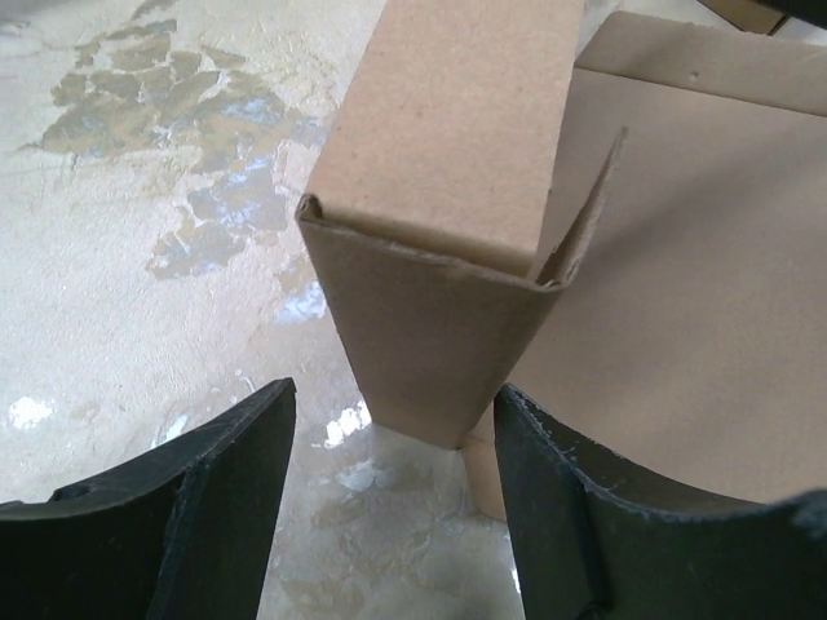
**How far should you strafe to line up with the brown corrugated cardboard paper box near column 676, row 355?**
right 10.7 centimetres

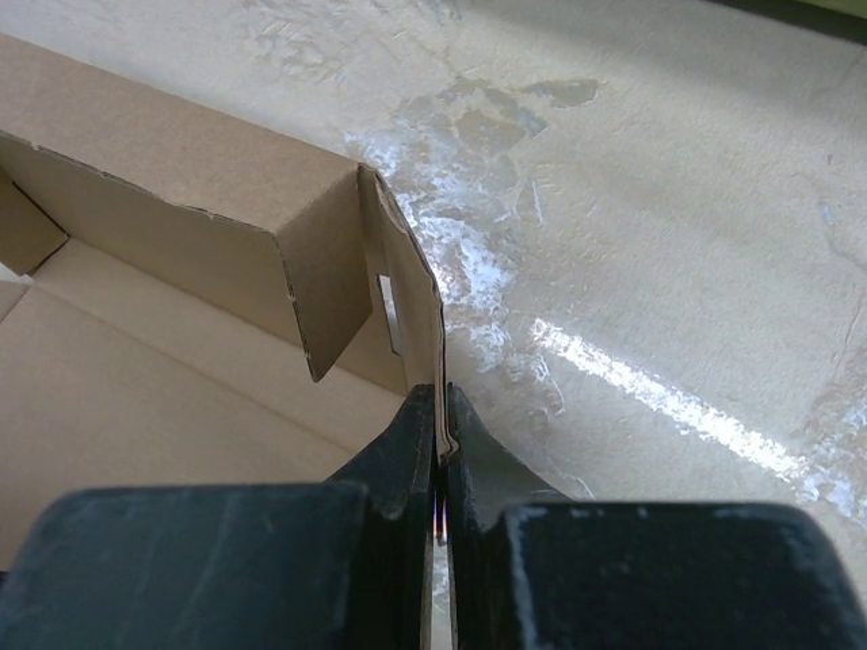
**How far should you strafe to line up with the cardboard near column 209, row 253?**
left 8.0 centimetres

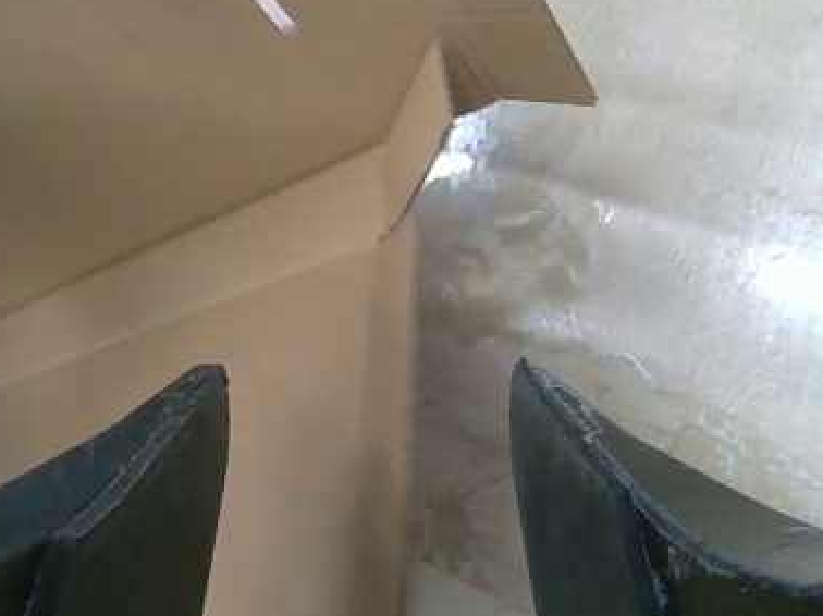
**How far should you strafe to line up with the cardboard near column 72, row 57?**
left 7.0 centimetres

